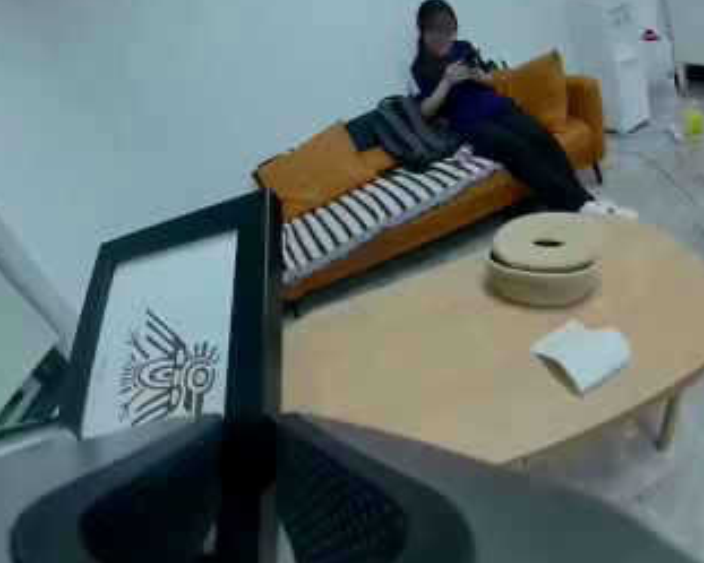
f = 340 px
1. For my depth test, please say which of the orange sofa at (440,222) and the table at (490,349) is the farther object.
The orange sofa, I'd say.
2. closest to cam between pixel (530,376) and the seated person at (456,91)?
The closer one is pixel (530,376).
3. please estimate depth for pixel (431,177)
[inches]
About 59.4 in.
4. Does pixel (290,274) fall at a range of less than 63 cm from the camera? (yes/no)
no
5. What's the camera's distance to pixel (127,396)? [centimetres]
I'd say 11.9 cm.
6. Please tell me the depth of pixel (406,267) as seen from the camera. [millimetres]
Roughly 1700 mm from the viewpoint.
